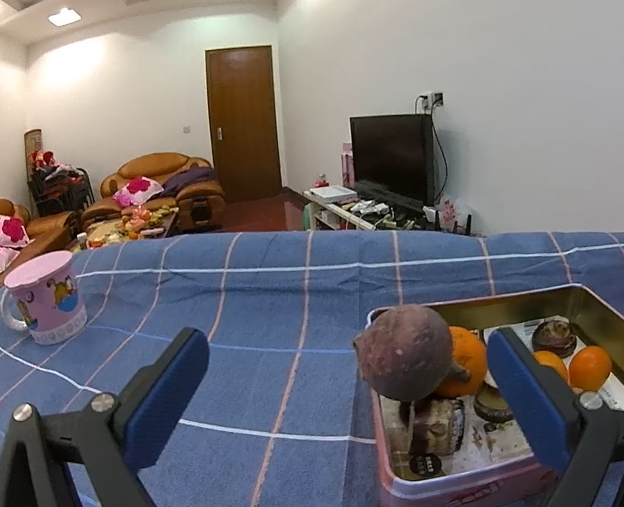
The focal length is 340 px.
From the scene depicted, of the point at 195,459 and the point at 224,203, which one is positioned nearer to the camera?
the point at 195,459

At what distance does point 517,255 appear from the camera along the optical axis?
0.945 feet

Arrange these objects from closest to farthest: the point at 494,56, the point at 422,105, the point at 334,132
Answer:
the point at 494,56, the point at 422,105, the point at 334,132

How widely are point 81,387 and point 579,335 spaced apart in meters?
0.449

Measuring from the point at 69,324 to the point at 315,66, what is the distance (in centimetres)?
317.7

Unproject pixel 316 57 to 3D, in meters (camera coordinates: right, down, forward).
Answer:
(0.003, -1.849, 2.778)

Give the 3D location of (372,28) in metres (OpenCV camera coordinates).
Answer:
(0.365, -1.495, 1.833)

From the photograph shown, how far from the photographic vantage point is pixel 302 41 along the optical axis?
304.2 cm

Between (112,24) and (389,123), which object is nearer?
(389,123)

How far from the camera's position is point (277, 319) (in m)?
0.313

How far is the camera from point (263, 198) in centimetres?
448.1

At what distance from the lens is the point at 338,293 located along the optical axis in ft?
1.028

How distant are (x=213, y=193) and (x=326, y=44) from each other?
5.823 ft

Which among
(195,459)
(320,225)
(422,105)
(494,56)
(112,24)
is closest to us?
(195,459)

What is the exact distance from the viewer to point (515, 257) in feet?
0.941

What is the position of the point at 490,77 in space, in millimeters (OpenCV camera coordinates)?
(730, -732, 1108)

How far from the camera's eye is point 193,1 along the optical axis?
127.71 inches

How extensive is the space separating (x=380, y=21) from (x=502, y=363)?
2258mm

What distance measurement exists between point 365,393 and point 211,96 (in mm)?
4385

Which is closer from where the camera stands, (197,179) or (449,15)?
(449,15)

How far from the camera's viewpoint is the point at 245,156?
4240mm

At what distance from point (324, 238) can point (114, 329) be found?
25.6 cm

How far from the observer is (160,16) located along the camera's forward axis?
127.96 inches
